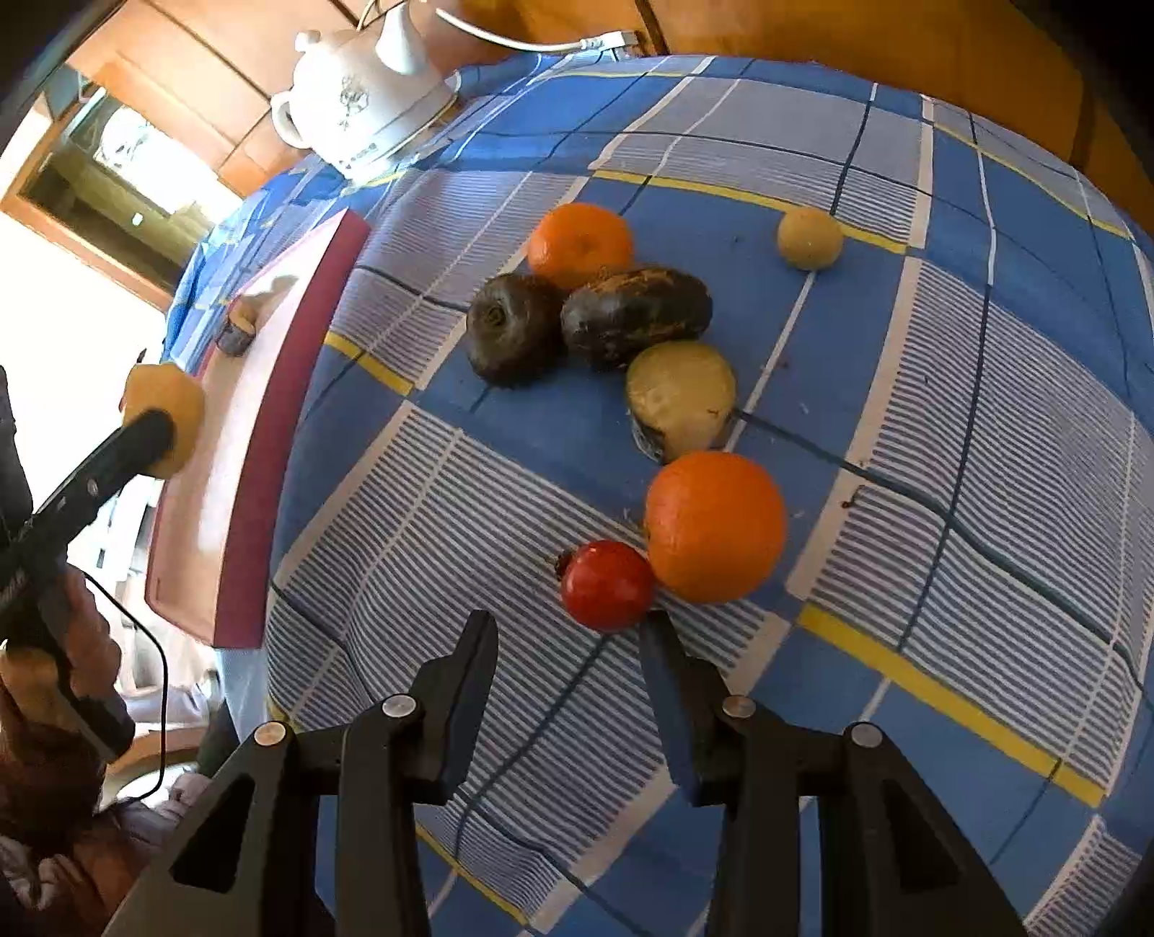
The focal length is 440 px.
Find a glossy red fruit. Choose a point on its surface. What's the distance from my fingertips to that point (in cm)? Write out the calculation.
Where the fingertips would meet: at (571, 625), depth ≈ 12.9 cm
Glossy red fruit: at (608, 586), depth ≈ 11.4 cm
Ahead = object depth - fingertip depth = 11.4 - 12.9 = -1.5 cm
Right of the fingertips ≈ 0.9 cm
Down from the fingertips ≈ -1.5 cm
Total distance = √(ahead² + right² + down²) = √((-1.5)² + 0.9² + (-1.5)²) = 2.3 cm
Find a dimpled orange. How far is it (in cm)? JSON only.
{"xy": [715, 527], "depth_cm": 9.8}
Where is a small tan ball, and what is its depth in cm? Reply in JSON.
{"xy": [810, 238], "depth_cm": 12.7}
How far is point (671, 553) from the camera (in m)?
0.105
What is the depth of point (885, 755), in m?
0.057
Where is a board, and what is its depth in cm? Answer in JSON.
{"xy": [289, 404], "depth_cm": 20.9}
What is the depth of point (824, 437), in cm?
12.3
